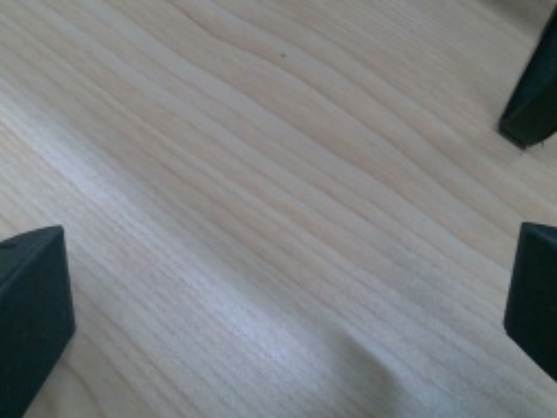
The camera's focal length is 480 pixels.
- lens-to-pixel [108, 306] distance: 12 cm
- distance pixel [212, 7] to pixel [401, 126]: 9 cm
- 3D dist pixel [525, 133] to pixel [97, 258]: 19 cm
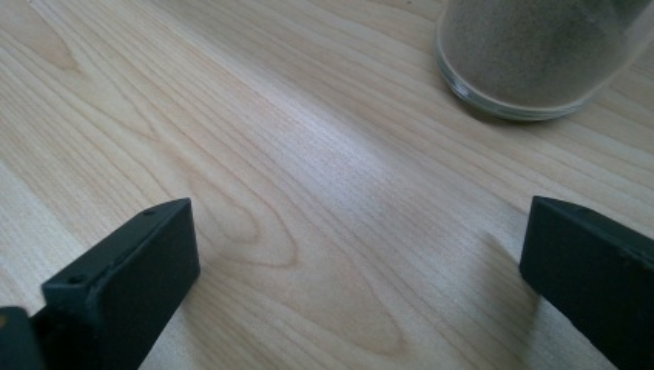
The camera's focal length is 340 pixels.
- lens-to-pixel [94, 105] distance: 9 cm
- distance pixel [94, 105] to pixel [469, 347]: 11 cm
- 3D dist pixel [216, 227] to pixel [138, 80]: 5 cm
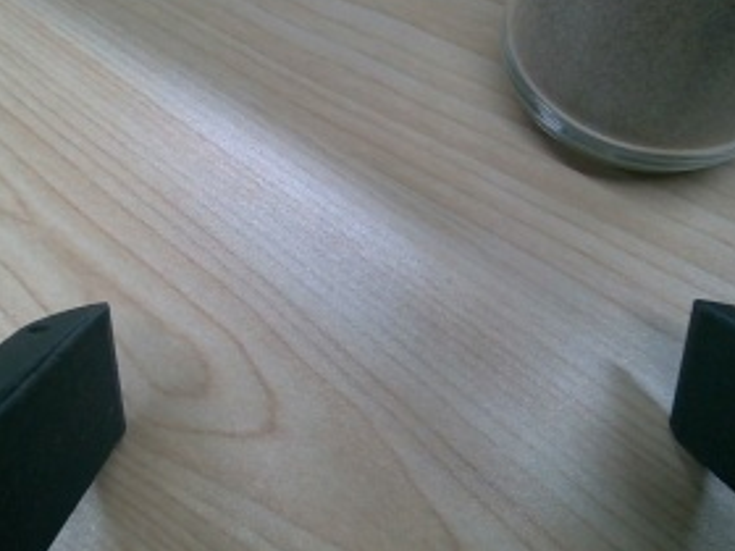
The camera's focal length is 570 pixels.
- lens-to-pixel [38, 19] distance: 11 cm
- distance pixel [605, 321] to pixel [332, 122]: 5 cm
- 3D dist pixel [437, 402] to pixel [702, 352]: 3 cm
